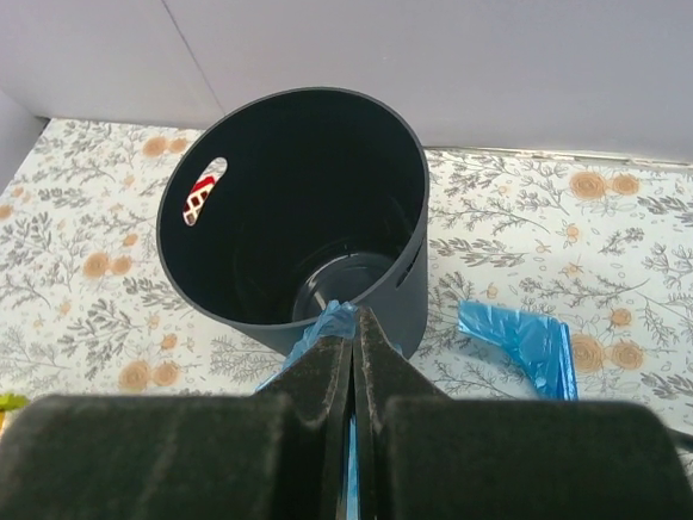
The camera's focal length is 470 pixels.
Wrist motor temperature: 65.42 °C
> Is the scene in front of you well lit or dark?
The scene is well lit, with bright, even light on the patterned surface and pale wall.
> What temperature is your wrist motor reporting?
My wrist motor is reporting 65.42 °C.
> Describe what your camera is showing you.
A dark, round open bin stands on a floral-patterned surface against a pale wall, with crinkled blue plastic nearby and the dark gripper in the foreground.
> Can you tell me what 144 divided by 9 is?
It's 16.
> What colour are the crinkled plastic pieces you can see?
The crinkled plastic pieces are bright blue.
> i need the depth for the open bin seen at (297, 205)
Approx. 0.463 metres.
